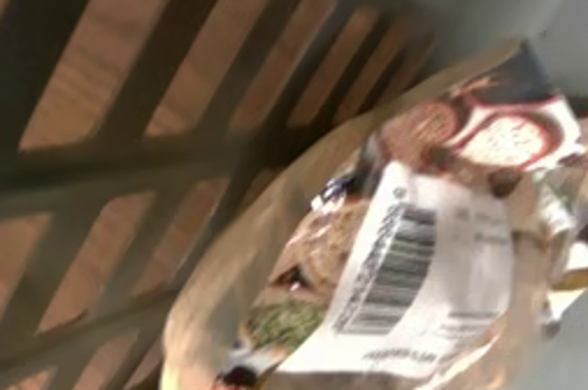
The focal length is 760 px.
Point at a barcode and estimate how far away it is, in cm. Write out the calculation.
Location: (403, 268)
Edges: (370, 332), (430, 209)
Apparent span = sqrt((430 - 370)^2 + (332 - 209)^2) = 137 px
Actual span ≈ 2.4 cm
Depth = focal length * actual span / apparent span = 760 * 2.4 / 137 = 13.3 cm
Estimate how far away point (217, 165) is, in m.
0.127
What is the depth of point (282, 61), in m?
0.122
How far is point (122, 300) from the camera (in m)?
0.130
